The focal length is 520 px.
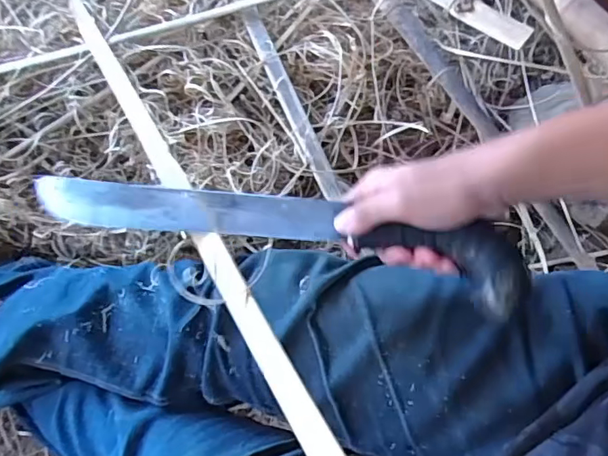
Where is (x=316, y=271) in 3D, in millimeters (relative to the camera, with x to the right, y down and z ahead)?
(11, 36, 431)

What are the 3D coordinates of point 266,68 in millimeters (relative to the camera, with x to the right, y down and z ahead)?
(-48, -205, 668)

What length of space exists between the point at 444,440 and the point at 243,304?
0.175 meters

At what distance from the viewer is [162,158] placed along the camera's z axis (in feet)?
1.579

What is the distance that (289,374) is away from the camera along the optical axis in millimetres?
322

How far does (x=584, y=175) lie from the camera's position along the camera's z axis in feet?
1.067

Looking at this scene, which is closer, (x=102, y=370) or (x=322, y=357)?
(x=322, y=357)

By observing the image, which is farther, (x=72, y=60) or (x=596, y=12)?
(x=72, y=60)

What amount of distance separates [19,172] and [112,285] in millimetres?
307

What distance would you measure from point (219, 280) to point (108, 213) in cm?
11.7

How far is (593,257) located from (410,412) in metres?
0.384

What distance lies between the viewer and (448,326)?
0.388 m

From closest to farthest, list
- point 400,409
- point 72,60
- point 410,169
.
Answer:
point 410,169 → point 400,409 → point 72,60

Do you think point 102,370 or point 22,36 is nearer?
point 102,370

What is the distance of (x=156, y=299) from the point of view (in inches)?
18.74

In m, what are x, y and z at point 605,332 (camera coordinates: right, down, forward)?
(0.211, 0.073, 0.365)

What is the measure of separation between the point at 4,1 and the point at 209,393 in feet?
1.990

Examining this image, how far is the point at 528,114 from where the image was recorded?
0.679 meters

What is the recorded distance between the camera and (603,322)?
0.369 m

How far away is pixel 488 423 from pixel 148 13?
633 mm

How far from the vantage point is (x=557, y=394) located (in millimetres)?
352

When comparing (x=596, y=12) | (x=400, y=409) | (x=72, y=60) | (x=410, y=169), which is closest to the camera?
(x=410, y=169)

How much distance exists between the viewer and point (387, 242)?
364mm
